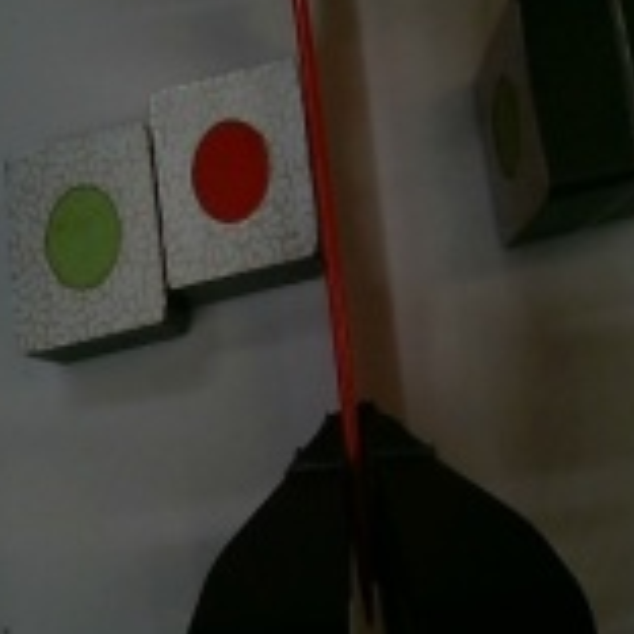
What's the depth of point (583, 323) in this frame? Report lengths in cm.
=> 15.7
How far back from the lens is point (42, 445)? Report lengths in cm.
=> 16.1
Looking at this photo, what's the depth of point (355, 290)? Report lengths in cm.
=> 16.1
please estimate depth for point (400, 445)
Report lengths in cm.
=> 11.7
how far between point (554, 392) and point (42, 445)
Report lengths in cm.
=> 13.1
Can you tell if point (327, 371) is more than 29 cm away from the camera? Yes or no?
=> No.
